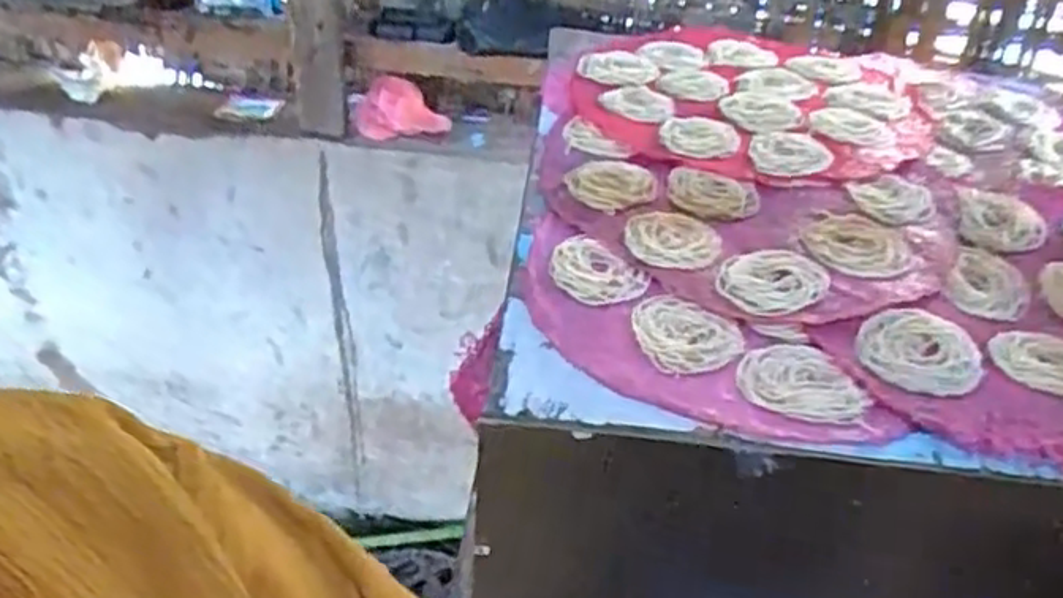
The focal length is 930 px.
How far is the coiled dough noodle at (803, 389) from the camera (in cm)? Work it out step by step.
Opposite edges: (739, 361), (869, 406)
True size ≈ 8.7 cm
Size in pixels = √((869 − 739)² + (406 − 361)²) = 138 px
Depth = focal length × true size / size in pixels = 930 × 8.7 / 138 = 58.6 cm
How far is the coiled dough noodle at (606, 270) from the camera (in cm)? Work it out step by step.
Opposite edges: (557, 244), (637, 298)
True size ≈ 6.8 cm
Size in pixels = √((637 − 557)² + (298 − 244)²) = 97 px
Depth = focal length × true size / size in pixels = 930 × 6.8 / 97 = 65.2 cm
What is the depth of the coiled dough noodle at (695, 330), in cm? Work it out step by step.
Opposite edges: (633, 308), (736, 358)
True size ≈ 7.6 cm
Size in pixels = √((736 − 633)² + (358 − 308)²) = 114 px
Depth = focal length × true size / size in pixels = 930 × 7.6 / 114 = 62.0 cm
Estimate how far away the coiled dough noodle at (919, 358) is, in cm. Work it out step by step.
Opposite edges: (859, 327), (982, 378)
True size ≈ 8.7 cm
Size in pixels = √((982 − 859)² + (378 − 327)²) = 133 px
Depth = focal length × true size / size in pixels = 930 × 8.7 / 133 = 60.8 cm
